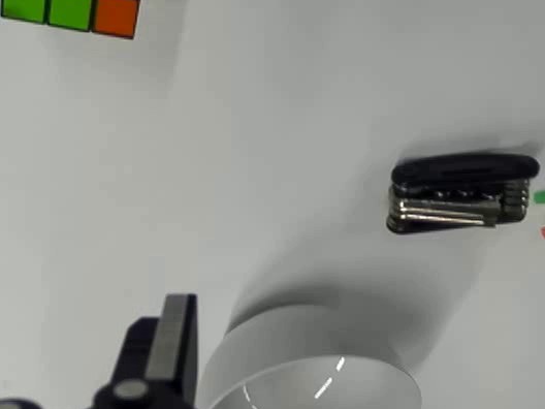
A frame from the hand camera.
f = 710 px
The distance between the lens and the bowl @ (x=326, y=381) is 52.7 centimetres.
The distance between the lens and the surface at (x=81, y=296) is 45.4 centimetres.
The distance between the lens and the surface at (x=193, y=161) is 40.7 centimetres.
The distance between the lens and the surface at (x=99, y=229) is 42.3 centimetres.
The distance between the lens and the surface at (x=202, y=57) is 36.8 centimetres.
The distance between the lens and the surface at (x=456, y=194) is 43.4 centimetres.
